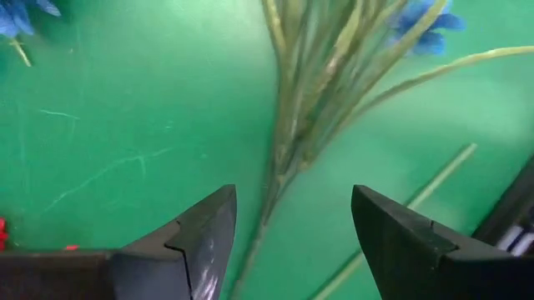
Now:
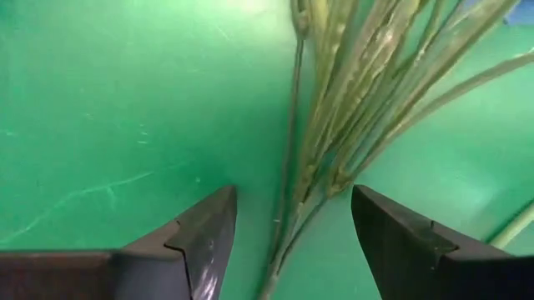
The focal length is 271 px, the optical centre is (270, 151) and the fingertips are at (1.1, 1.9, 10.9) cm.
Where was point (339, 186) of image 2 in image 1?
[307, 163]
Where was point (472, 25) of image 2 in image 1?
[388, 60]
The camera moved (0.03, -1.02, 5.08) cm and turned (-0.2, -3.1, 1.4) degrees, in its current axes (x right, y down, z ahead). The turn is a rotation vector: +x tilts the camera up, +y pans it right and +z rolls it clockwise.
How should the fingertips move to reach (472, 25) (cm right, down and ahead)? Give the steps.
Match in image 1: (388, 60)
Lens distortion: small
With the camera's turn undone = (388, 60) rotated by (0.2, 3.1, -1.4) degrees = (404, 53)
Disparity in x = 404 − 472 = -68 px
Pixels from centre = 404 − 270 = 134 px
Depth = (focal length × move right − pixels from centre × move ahead) / disparity = (271 × 0.03 − 134 × 5.08) / (-68) = (8.13 − 680.72) / (-68) = -672.59 / (-68) = 9.9 cm
Right of the camera ≈ 7.5 cm
Down from the camera ≈ -4.7 cm
From the fingertips = (right, down, depth) − fingertips = (7.5, -4.7, 9.9) − (1.1, 1.9, 10.9) = (6.4, -6.6, -1.0) cm
Between the fingers? no
